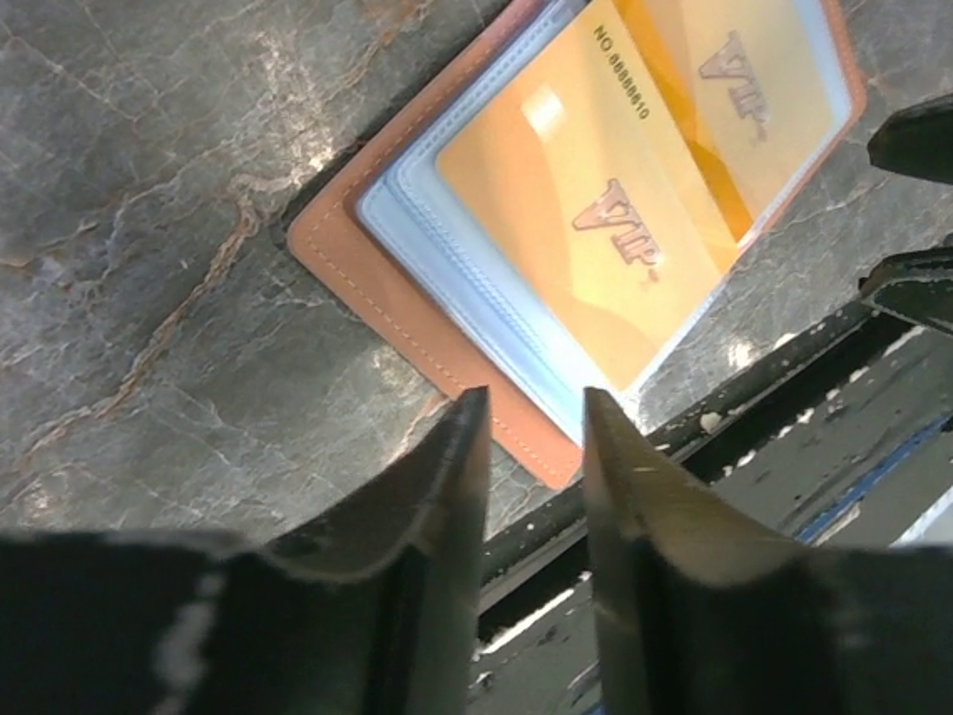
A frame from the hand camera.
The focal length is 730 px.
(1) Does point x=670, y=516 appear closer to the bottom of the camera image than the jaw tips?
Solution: Yes.
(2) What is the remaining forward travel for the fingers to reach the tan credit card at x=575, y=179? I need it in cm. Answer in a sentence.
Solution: The tan credit card at x=575, y=179 lies ahead of the gripper tips, along the gripper axis, by 4.8 centimeters.
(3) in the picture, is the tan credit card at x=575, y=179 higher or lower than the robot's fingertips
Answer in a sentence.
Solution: The tan credit card at x=575, y=179 is higher in the picture.
